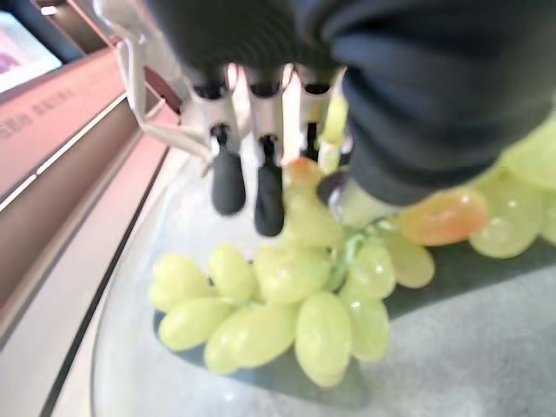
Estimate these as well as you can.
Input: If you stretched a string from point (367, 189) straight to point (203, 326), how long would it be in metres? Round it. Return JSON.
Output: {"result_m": 0.10}
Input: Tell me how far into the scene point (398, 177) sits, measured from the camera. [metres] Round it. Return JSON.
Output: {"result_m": 0.06}
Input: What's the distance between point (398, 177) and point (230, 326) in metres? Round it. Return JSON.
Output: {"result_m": 0.10}
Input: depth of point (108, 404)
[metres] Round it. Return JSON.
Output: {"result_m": 0.17}
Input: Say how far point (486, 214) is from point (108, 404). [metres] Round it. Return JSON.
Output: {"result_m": 0.24}
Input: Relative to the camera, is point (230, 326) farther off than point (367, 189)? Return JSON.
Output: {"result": true}
